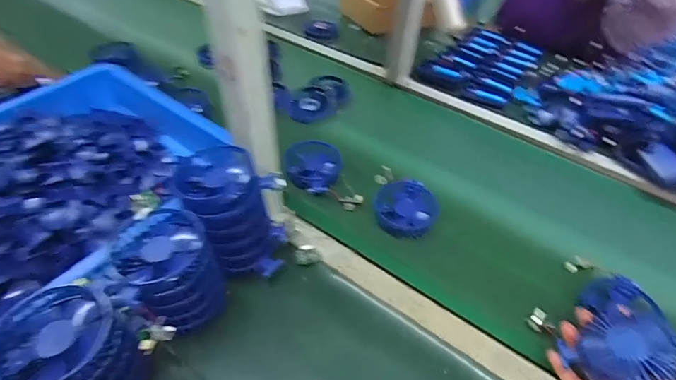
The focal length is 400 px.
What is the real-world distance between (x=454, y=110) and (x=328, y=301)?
47.1 centimetres

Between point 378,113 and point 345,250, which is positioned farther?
point 378,113

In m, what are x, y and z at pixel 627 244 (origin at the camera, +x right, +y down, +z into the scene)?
(0.424, 0.080, 0.589)

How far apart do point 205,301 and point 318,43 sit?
70.0 cm

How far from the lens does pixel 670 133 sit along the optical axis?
651 millimetres

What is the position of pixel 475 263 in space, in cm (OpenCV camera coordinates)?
(18.6, 9.9, 54.6)

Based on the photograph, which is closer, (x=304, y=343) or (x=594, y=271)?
(x=304, y=343)

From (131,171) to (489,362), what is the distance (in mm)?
524

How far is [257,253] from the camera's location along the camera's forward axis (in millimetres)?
496

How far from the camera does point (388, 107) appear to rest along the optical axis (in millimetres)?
768

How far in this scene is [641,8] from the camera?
68.3 centimetres

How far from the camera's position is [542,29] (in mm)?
966

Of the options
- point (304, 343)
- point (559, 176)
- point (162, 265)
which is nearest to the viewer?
point (162, 265)

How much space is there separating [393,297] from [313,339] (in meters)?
0.11

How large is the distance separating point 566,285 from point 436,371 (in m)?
0.22

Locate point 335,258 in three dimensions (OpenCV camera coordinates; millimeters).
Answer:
(-3, 90, 529)

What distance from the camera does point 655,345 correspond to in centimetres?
37.2

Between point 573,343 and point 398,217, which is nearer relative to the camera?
point 573,343

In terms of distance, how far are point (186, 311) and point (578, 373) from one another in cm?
41.4

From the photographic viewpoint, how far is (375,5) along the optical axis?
3.036ft

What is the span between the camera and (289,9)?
41.84 inches

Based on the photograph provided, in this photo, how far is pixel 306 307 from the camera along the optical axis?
1.591 feet

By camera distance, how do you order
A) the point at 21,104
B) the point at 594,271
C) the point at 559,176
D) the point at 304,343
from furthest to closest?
the point at 559,176 → the point at 21,104 → the point at 594,271 → the point at 304,343
